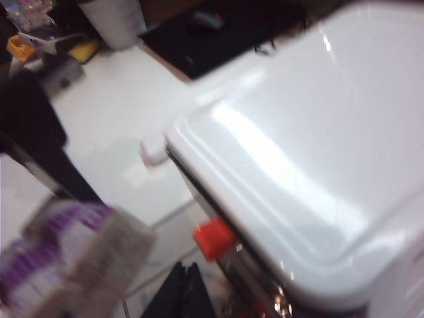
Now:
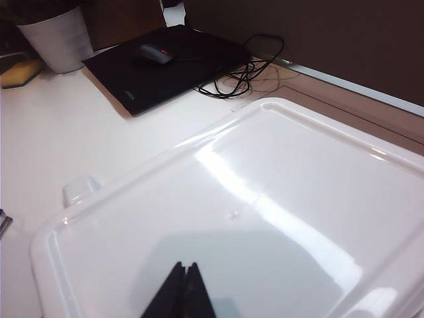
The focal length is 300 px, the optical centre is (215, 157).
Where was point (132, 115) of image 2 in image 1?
[191, 79]
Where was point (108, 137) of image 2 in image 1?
[172, 99]
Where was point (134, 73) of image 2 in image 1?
[189, 41]
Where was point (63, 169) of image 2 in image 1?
[136, 129]
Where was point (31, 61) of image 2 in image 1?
[90, 41]
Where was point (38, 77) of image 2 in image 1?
[98, 55]
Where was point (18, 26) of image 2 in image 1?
[79, 5]
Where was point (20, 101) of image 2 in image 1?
[85, 77]
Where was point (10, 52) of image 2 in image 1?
[70, 33]
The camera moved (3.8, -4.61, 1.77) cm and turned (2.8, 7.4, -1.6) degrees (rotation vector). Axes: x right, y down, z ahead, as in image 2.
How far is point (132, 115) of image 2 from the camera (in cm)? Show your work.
Match in image 1: (191, 79)
Lens distortion: small
With the camera's turn undone = (191, 79) rotated by (-2.8, -7.4, 1.6) degrees = (154, 92)
Disparity in y = 92 − 115 = -23 px
Pixels from centre = 92 − 157 = -65 px
Depth = (focal length × move down − pixels from centre × move ahead) ÷ disparity = (300 × (-4.61) − (-65) × 1.77) ÷ (-23) = (-1383 − (-115.05)) ÷ (-23) = -1267.95 ÷ (-23) = 55.1 cm
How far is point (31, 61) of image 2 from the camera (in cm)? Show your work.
Match in image 1: (90, 41)
Lens distortion: small
With the camera's turn undone = (90, 41) rotated by (-2.8, -7.4, 1.6) degrees = (48, 47)
Disparity in x = 48 − 31 = 17 px
Pixels from centre = 48 − 215 = -167 px
Depth = (focal length × move right − pixels from centre × move ahead) ÷ disparity = (300 × 3.8 − (-167) × 1.77) ÷ 17 = (1140 − (-295.59)) ÷ 17 = 1435.59 ÷ 17 = 84.4 cm
